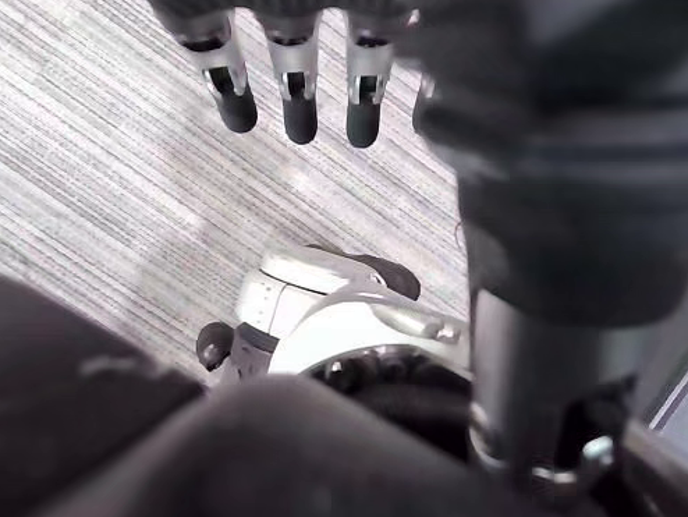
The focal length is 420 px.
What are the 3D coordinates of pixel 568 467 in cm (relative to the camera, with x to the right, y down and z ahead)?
(4.1, 3.8, 7.9)

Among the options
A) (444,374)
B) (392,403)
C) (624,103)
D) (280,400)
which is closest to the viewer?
(624,103)

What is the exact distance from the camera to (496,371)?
0.077 m

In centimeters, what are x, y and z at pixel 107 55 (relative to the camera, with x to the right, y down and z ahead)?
(-31.4, -27.1, 55.0)

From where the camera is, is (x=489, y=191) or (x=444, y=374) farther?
(x=444, y=374)

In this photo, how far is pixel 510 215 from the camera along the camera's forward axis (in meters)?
0.062

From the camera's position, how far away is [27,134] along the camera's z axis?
21.88 inches

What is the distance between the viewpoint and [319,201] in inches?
22.84

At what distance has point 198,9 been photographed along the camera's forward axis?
0.305ft

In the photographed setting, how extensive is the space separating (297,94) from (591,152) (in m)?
0.143

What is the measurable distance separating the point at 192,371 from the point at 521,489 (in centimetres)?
57.8

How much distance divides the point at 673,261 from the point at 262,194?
0.547 m

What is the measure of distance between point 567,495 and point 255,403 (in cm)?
6.0

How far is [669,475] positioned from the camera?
0.229ft

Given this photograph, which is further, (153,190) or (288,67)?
(153,190)

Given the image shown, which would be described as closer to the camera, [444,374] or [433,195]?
[444,374]

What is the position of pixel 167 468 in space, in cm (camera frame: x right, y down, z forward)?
(-2.4, 2.8, 5.8)

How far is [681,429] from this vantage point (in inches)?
20.08

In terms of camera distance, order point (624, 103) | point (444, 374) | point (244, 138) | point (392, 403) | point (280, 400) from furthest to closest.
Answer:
point (244, 138) > point (444, 374) > point (392, 403) > point (280, 400) > point (624, 103)

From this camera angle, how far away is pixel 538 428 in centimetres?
7.7

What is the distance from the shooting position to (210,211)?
576 mm

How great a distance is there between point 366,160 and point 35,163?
44.5 cm

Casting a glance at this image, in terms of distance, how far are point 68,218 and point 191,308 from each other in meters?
0.204
